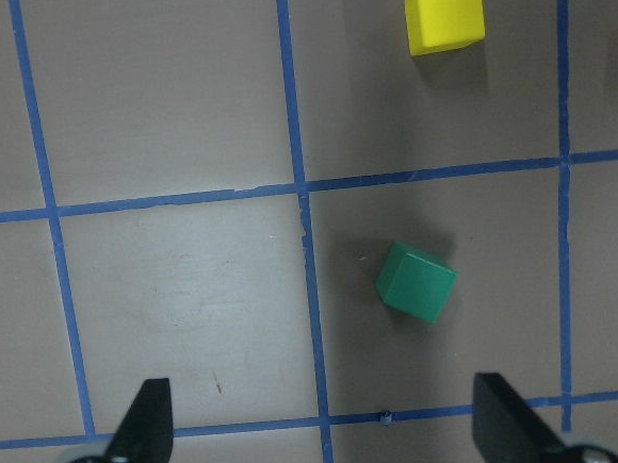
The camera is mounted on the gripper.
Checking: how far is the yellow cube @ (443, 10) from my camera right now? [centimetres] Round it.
I'd estimate 39 centimetres.
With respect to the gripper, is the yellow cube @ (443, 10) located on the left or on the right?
The yellow cube @ (443, 10)? right.
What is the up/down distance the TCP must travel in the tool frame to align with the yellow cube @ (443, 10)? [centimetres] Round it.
It's 19 centimetres up.
